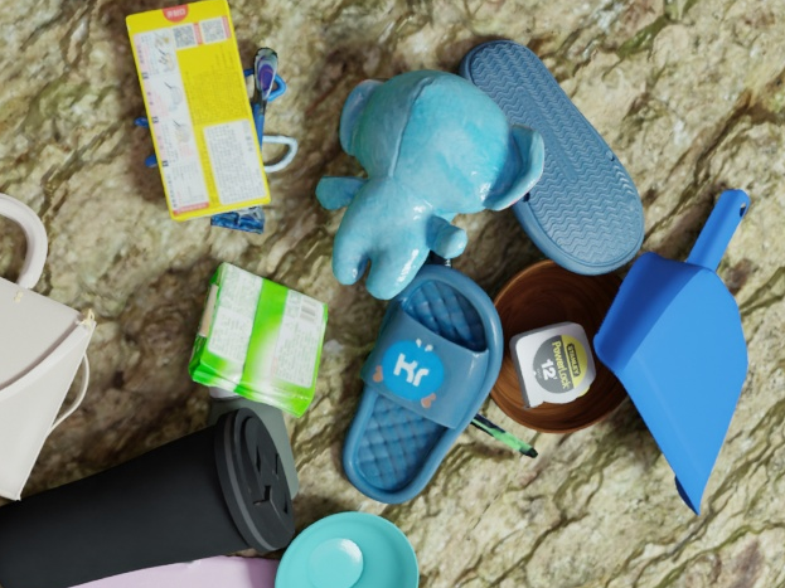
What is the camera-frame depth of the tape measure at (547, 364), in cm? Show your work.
Edge pixels: (544, 326), (565, 404)
Real span across the view ~ 6.5 cm
Span in the image = sqrt((565 - 544)**2 + (404 - 326)**2) = 81 px
Focal length ~ 1160 px
Distance = focal length * real span / span in the image = 1160 * 6.5 / 81 = 93.1 cm
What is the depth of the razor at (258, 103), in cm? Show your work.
Edge pixels: (271, 48), (235, 230)
Real span across the view ~ 14.2 cm
Span in the image = sqrt((271 - 235)**2 + (230 - 48)**2) = 186 px
Distance = focal length * real span / span in the image = 1160 * 14.2 / 186 = 88.6 cm
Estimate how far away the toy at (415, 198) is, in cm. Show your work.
Edge pixels: (317, 182), (536, 182)
Real span across the view ~ 16.8 cm
Span in the image = 536 - 317 = 219 px
Distance = focal length * real span / span in the image = 1160 * 16.8 / 219 = 89.0 cm
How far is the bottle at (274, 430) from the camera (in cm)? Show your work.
Edge pixels: (208, 389), (295, 467)
Real span across the view ~ 9.3 cm
Span in the image = sqrt((295 - 208)**2 + (467 - 389)**2) = 117 px
Distance = focal length * real span / span in the image = 1160 * 9.3 / 117 = 92.2 cm
